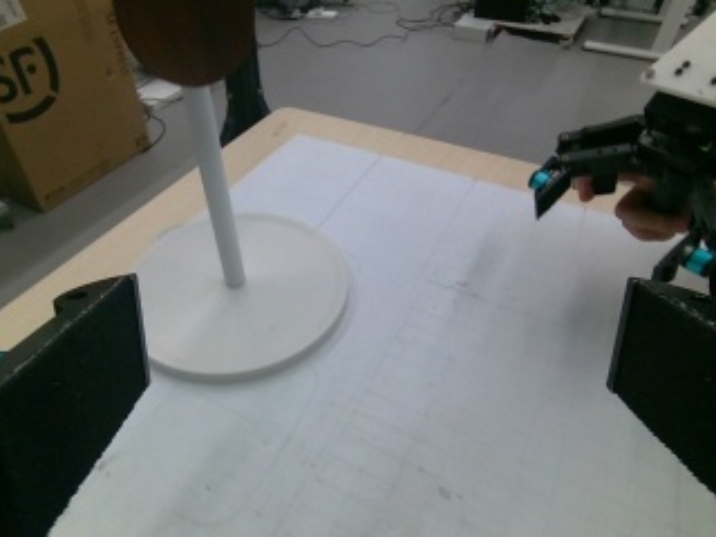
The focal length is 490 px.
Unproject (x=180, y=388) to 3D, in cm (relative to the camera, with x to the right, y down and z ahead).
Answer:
(-13.8, 9.3, 36.9)

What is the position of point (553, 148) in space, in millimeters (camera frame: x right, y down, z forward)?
(737, -452, 1876)

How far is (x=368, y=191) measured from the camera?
0.575 m

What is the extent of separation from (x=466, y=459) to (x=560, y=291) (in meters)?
0.203

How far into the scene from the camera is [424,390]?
1.245 feet

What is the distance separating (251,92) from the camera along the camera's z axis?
1.371 m

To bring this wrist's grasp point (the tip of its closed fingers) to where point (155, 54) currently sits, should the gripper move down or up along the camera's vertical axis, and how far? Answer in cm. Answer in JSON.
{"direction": "up", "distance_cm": 12.3}

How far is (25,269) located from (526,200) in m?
1.392

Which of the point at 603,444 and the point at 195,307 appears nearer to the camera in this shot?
the point at 603,444

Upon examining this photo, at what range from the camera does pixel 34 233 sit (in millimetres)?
1462

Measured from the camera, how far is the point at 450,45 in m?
2.724

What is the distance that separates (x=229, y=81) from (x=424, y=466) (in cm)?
126.7

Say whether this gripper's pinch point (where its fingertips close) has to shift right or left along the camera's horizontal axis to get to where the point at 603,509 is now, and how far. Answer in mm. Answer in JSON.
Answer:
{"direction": "right", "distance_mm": 154}

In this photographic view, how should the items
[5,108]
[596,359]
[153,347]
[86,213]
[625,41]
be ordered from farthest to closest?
[625,41]
[86,213]
[5,108]
[596,359]
[153,347]

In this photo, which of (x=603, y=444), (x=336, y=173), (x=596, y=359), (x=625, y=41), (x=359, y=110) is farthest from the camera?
(x=625, y=41)

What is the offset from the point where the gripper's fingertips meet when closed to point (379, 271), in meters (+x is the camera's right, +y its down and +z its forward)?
(0.017, -0.004, 0.364)

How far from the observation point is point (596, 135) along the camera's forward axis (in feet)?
1.281

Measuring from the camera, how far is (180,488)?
314 millimetres

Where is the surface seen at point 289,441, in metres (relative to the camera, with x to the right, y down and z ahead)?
(-0.049, 0.123, 0.342)

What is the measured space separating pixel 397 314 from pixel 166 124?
1.921 m

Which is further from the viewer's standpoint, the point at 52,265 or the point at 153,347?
the point at 52,265

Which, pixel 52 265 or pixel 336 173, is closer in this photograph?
pixel 336 173

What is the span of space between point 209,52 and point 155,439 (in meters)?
0.261

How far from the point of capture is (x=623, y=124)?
38.0 cm

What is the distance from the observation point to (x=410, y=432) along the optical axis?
1.156 ft

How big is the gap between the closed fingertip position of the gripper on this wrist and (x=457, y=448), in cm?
26.9

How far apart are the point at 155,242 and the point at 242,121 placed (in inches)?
38.90
